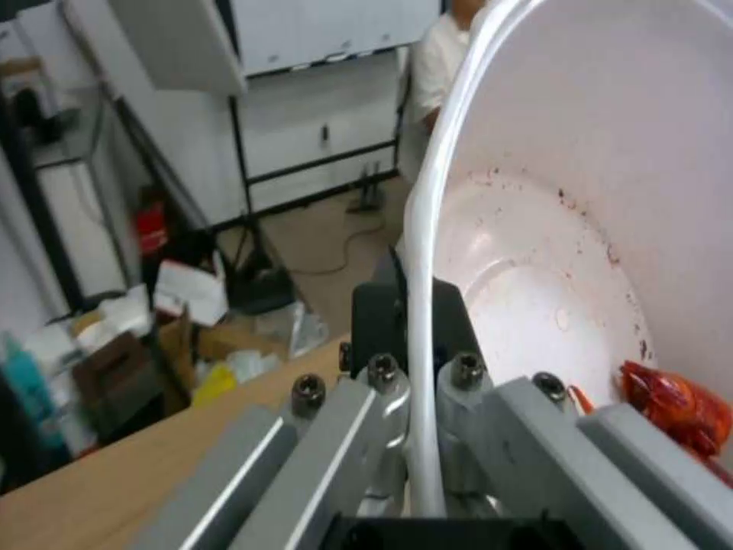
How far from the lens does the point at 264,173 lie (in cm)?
280.5

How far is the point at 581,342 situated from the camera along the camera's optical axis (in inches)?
8.88

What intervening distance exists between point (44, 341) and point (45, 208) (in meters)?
0.266

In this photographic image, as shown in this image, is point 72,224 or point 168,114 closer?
point 72,224

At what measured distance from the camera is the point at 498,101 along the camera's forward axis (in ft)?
0.653

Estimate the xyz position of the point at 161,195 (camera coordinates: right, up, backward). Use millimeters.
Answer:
(-1282, 377, -2335)

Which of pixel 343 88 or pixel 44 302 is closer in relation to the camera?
pixel 44 302

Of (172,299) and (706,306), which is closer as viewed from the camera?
(706,306)

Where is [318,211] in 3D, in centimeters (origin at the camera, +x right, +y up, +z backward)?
(-37.3, 38.2, -301.4)

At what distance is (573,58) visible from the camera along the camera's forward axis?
7.75 inches

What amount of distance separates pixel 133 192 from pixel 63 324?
1.678 m

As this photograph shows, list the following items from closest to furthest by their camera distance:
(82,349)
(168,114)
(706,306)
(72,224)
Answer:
1. (706,306)
2. (82,349)
3. (72,224)
4. (168,114)

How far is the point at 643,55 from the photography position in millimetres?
197

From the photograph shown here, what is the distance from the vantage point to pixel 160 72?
1.475m

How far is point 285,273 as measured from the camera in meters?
2.176

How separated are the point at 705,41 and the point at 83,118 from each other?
80.50 inches

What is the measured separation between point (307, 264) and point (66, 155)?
53.91 inches

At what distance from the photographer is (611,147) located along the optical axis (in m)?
0.222

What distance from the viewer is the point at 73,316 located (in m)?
1.019

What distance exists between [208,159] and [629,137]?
8.878 feet

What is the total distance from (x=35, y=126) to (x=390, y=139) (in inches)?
93.83

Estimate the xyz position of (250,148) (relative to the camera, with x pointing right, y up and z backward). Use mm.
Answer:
(-826, 682, -2676)

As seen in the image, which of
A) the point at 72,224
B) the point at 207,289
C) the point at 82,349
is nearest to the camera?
the point at 82,349
